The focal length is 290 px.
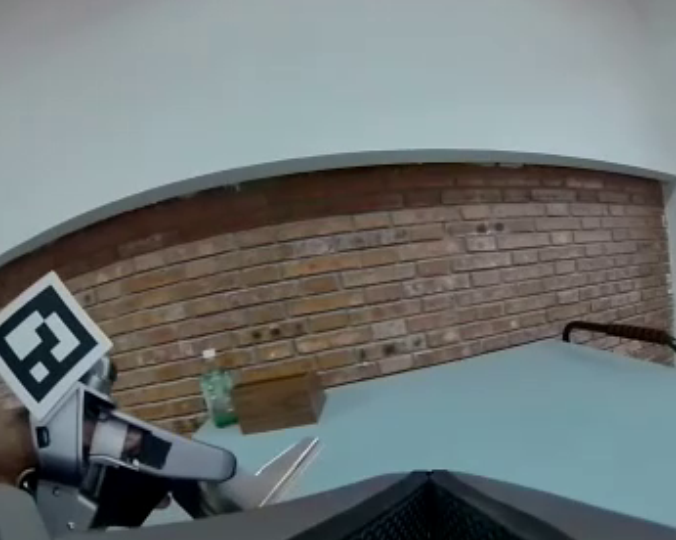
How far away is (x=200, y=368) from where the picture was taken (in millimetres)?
922

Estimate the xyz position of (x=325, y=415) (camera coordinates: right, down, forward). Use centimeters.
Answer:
(-4.5, 34.8, 67.3)

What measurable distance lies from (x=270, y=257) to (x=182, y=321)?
34.9 centimetres

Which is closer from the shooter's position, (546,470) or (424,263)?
(546,470)

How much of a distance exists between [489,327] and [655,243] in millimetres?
1060

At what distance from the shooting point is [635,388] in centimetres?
35.7

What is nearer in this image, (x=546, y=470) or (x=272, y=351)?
(x=546, y=470)

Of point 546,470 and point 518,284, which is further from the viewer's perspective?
point 518,284

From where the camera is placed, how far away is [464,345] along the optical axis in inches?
35.06

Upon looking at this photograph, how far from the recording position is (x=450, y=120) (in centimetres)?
82.9

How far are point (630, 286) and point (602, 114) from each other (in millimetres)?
767

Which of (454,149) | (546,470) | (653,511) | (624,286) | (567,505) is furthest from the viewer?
(624,286)

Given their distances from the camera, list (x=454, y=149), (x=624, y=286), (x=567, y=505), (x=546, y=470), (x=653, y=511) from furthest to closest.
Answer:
(x=624, y=286) → (x=454, y=149) → (x=546, y=470) → (x=653, y=511) → (x=567, y=505)

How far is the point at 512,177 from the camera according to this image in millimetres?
949

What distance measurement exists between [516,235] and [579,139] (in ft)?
1.46

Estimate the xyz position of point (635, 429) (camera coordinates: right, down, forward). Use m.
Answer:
(0.443, 0.234, 0.252)

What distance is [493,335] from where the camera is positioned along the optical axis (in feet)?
2.92

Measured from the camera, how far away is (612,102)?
834 millimetres

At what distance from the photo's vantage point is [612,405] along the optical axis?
0.34 metres

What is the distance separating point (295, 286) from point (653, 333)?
101.2 cm

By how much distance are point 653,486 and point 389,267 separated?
0.84 metres

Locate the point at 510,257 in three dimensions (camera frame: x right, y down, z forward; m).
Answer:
(0.595, -0.064, 0.919)

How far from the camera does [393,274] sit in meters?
0.92
